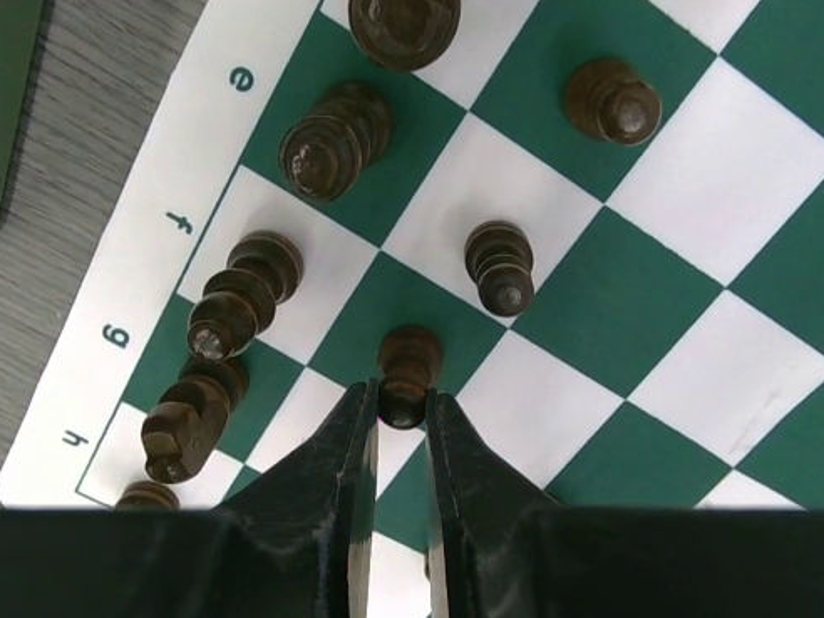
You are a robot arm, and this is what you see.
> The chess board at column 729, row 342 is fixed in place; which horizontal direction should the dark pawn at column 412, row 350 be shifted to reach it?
right
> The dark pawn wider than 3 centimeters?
no
